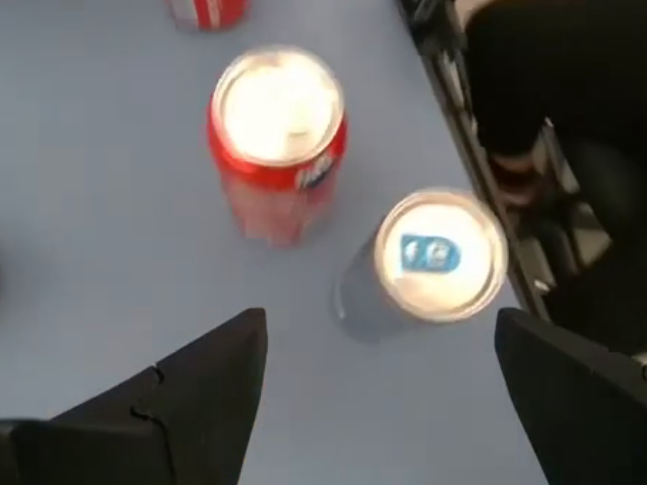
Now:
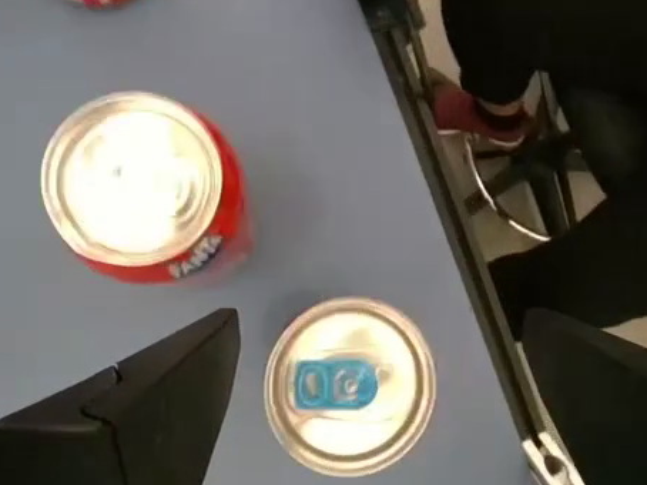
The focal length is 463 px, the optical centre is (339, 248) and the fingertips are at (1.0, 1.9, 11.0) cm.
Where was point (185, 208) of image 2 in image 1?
[309, 131]
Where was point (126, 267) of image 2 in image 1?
[261, 166]
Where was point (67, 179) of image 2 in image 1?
[231, 93]
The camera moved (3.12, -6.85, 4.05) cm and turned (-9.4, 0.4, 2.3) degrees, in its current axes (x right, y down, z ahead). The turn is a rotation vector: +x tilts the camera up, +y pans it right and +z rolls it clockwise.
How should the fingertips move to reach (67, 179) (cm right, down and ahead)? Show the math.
In image 1: (231, 93)
Lens distortion: small
Corrected for the turn = (231, 93) rotated by (9.4, -0.4, -2.3) degrees = (211, 7)
Disparity in y = 7 − 179 = -172 px
Pixels from centre = 7 − 248 = -241 px
Depth = (focal length × move down − pixels from centre × move ahead) / disparity = (463 × (-6.85) − (-241) × 4.05) / (-172) = (-3171.55 − (-976.05)) / (-172) = -2195.5 / (-172) = 12.8 cm
Right of the camera = (x − centre x) × depth / focal length = (67 − 339) × 12.8 / 463 = -7.5 cm
Down from the camera = (y − centre y) × depth / focal length = (179 − 248) × 12.8 / 463 = -1.9 cm
From the fingertips = (right, down, depth) − fingertips = (-7.5, -1.9, 12.8) − (1.0, 1.9, 11.0) = (-8.5, -3.8, 1.8) cm
Between the fingers? no
